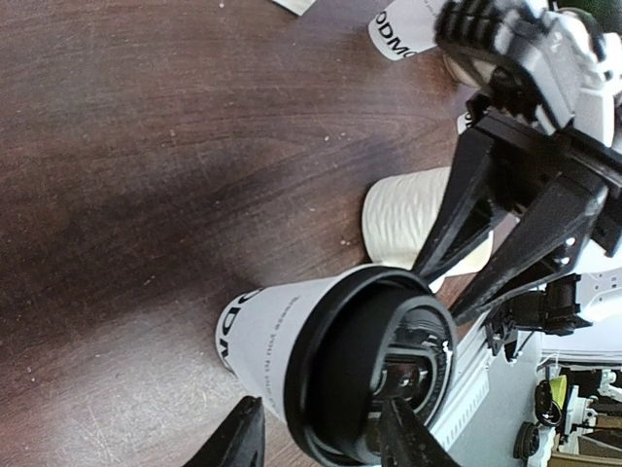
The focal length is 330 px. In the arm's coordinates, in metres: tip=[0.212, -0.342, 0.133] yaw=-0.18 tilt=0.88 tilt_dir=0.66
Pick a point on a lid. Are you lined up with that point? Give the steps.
Lid: at (375, 374)
Where the gripper would land, going straight down: (302, 404)
Gap right in the picture ~ 0.013 m
Gap up in the picture ~ 0.014 m
Picture right, in the arm's axes = (cos(yaw), sin(yaw)) = (cos(-0.18), sin(-0.18)) = (0.984, -0.179)
Picture up, in the arm's axes = (-sin(yaw), cos(yaw)) = (0.179, 0.984)
Move = gap right * picture right + gap up * picture up = 0.013 * (0.984, -0.179) + 0.014 * (0.179, 0.984) = (0.015, 0.011) m
Target = tip + move = (0.212, -0.342) + (0.015, 0.011) = (0.227, -0.331) m
Length of the move = sqrt(0.015**2 + 0.011**2) = 0.019 m
Lined up (within 0.02 m)? 0.019 < 0.02, so yes
